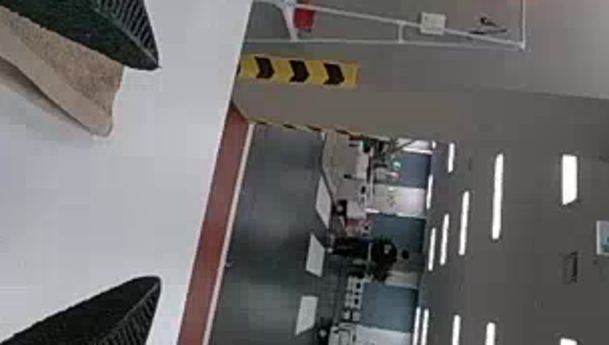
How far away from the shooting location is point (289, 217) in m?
5.061

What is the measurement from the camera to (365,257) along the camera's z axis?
14.101 metres

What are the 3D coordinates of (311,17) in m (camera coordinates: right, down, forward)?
(0.037, -0.782, 2.182)

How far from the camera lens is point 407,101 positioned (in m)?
2.385

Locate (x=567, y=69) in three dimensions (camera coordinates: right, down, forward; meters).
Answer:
(1.307, -0.513, 2.071)

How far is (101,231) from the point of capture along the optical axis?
35.3cm

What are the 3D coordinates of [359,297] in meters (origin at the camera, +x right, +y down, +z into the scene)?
(1.787, 4.033, 13.953)

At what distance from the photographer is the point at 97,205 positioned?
345 millimetres

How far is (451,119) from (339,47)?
0.785 m

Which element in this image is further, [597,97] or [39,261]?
[597,97]

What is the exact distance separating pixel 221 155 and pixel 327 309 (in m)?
8.314

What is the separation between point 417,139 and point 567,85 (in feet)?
3.305

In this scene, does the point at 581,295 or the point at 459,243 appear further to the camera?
the point at 459,243

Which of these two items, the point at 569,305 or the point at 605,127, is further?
the point at 569,305

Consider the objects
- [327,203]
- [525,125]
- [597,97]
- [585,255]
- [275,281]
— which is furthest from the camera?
[327,203]

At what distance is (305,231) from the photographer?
20.285ft

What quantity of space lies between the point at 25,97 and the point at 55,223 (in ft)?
0.288

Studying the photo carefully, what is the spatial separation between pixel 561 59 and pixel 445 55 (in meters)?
0.570

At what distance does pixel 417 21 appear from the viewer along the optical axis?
2288 mm

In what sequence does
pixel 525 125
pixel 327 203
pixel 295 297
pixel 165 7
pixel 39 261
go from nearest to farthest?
pixel 39 261
pixel 165 7
pixel 525 125
pixel 295 297
pixel 327 203

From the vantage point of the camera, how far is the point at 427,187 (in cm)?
1334.4

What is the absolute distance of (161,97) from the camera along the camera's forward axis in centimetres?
42.0

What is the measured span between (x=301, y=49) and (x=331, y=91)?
0.919ft
